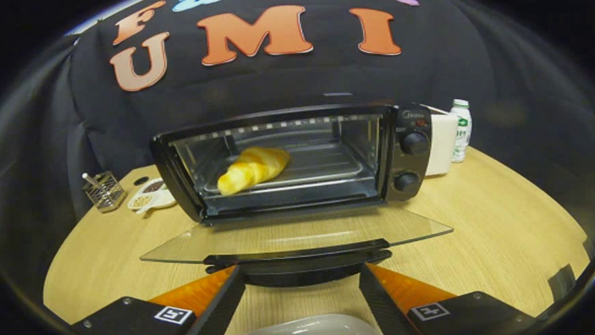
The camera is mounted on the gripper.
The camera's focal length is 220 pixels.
Of the spot at pixel (467,302) and the spot at pixel (384,145), the more distant from the viewpoint is the spot at pixel (384,145).
The vector from the spot at pixel (384,145) to the spot at pixel (224,80) has a length of 66.4 centimetres.
Relative to the spot at pixel (370,108), the spot at pixel (380,202) is further back by 5.4 centimetres.
From where the picture was taken, the spot at pixel (224,80) is about 72.3 centimetres away.
Going straight from the spot at pixel (346,327) to the spot at pixel (380,202) covers 21.3 centimetres.
Between the spot at pixel (346,327) and the spot at pixel (256,203), the object deeper in the scene is the spot at pixel (256,203).
